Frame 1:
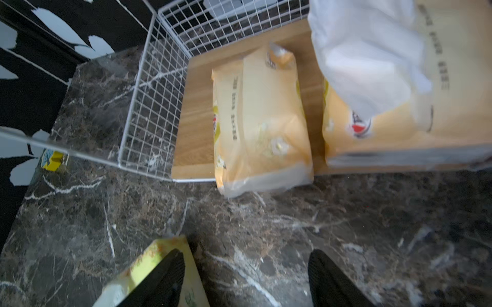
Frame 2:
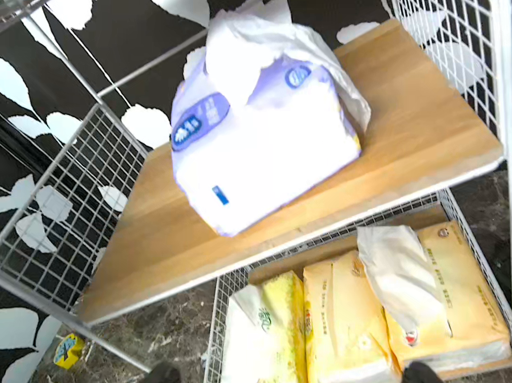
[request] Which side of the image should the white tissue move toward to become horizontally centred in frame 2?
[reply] Left
